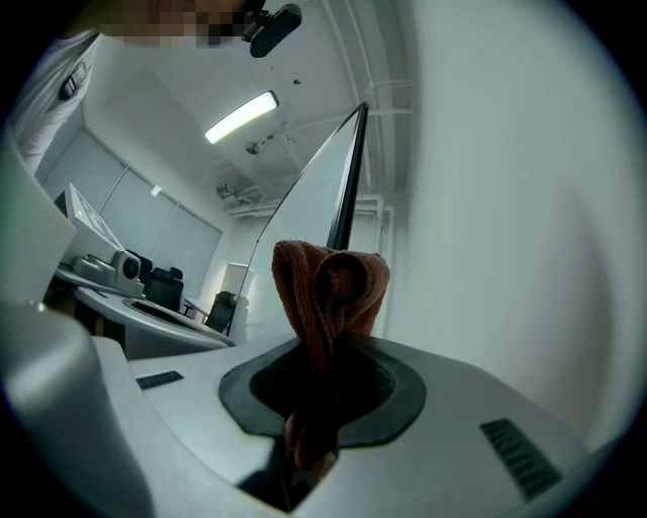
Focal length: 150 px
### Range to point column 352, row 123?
Roughly 26 centimeters.

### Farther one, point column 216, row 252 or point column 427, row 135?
Point column 216, row 252.

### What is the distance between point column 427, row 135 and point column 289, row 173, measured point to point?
Roughly 270 centimeters.

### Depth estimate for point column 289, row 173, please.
Roughly 293 centimeters.

